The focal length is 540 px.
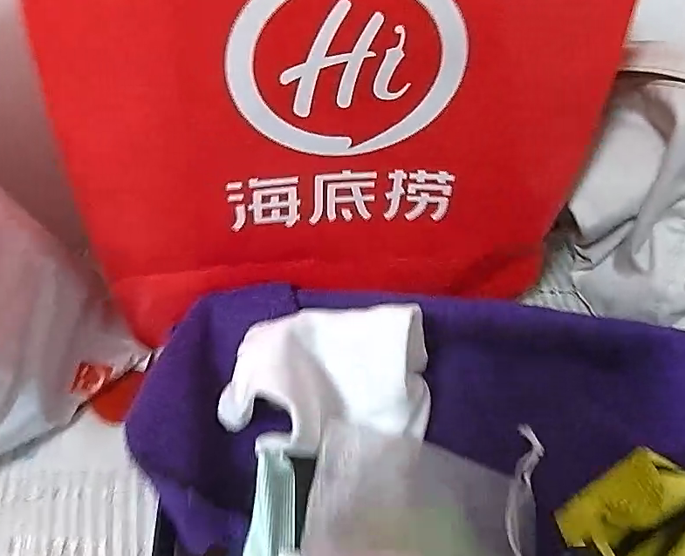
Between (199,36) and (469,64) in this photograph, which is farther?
(469,64)

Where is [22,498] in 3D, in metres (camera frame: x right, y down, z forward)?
(-0.164, 0.097, 0.217)

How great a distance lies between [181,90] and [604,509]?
23.0 cm

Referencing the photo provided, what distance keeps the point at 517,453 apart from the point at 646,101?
196 millimetres

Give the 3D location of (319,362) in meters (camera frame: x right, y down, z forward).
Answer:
(-0.009, 0.035, 0.218)

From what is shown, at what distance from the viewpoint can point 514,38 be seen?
184 mm

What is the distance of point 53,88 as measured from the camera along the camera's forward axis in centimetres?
17.2

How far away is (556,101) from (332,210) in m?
0.11

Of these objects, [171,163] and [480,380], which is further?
[480,380]

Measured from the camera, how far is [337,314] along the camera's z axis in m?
0.23

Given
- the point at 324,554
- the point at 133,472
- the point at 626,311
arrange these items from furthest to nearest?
the point at 626,311, the point at 133,472, the point at 324,554

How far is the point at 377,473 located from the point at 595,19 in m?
0.21

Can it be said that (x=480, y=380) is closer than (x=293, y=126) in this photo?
No

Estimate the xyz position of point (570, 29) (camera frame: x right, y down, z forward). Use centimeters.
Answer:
(8.3, -10.3, 18.2)

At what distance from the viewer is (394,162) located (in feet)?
0.73

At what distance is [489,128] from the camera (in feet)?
0.70

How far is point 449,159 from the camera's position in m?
0.22

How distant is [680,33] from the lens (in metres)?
0.30

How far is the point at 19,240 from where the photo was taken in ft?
0.70

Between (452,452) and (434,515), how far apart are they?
5.2 cm

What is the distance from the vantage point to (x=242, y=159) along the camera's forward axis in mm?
211

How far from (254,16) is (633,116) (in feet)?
0.64

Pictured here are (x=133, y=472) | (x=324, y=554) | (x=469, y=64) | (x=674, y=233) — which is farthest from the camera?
(x=674, y=233)
